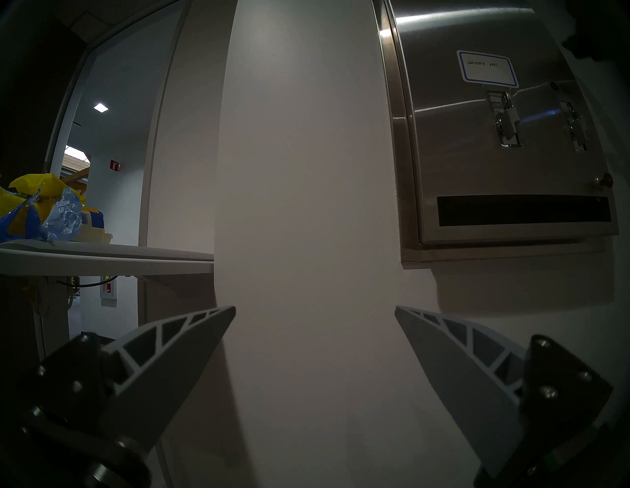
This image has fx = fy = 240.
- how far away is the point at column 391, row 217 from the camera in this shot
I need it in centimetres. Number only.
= 32.7
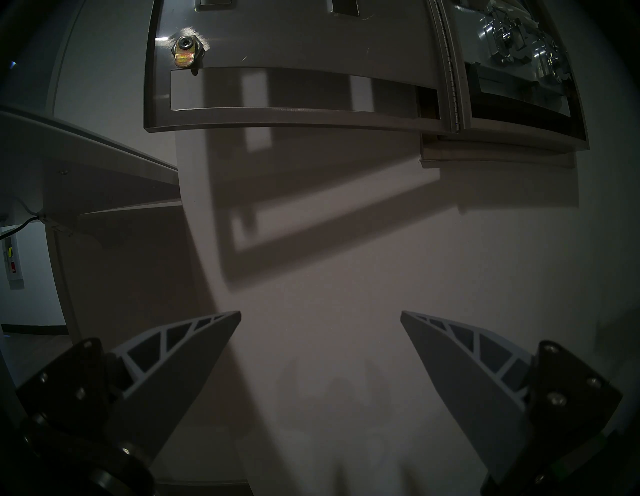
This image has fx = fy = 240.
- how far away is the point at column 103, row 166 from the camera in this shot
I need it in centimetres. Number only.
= 13.5
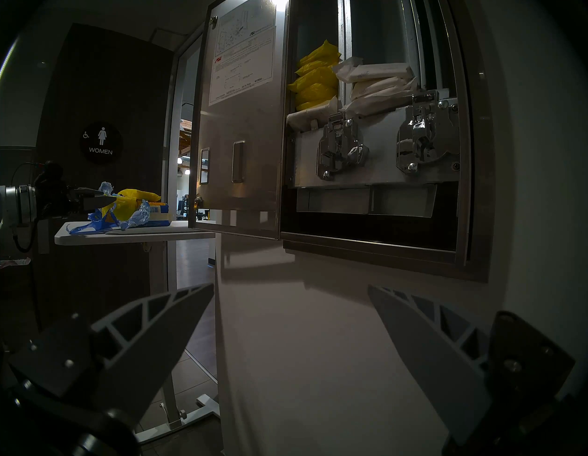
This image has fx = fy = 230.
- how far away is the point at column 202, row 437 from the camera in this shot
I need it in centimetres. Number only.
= 89.7
